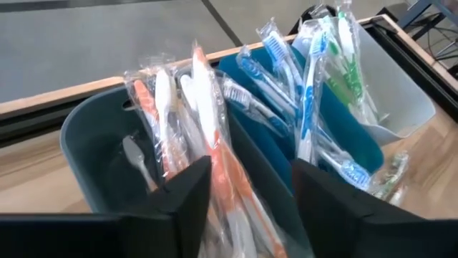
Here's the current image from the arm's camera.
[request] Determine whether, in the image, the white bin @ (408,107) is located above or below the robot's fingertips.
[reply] The white bin @ (408,107) appears above the robot's fingertips in the image.
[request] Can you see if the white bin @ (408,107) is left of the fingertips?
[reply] nope
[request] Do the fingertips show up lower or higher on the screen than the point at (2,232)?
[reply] The fingertips are higher in the image.
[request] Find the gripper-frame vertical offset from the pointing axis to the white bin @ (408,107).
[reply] Move 1.1in down.
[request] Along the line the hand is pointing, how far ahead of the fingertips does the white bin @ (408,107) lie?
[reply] That'd be 9.3in.
